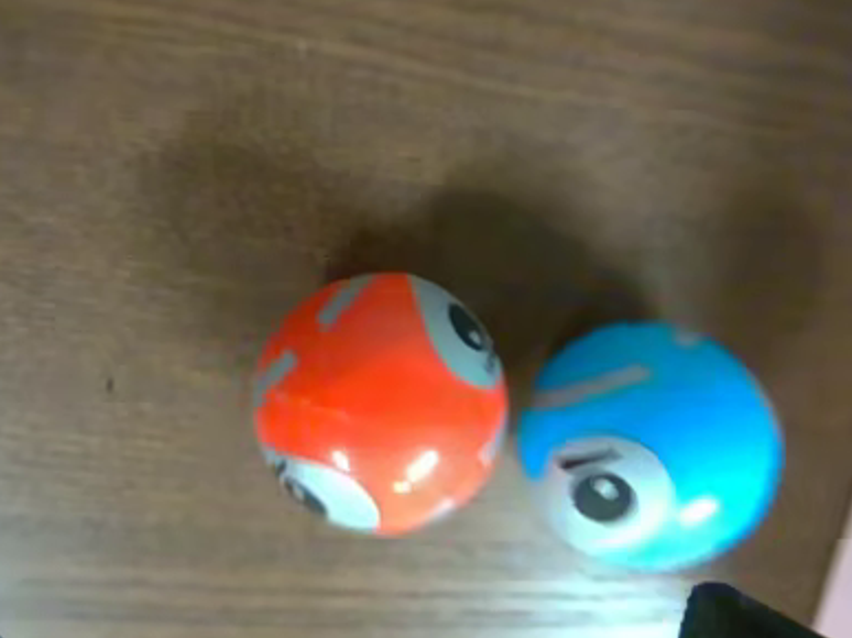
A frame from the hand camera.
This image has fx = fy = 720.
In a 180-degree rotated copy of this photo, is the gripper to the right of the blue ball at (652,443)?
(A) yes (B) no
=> A
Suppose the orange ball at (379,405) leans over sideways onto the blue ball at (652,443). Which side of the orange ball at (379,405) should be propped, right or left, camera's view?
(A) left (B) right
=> B
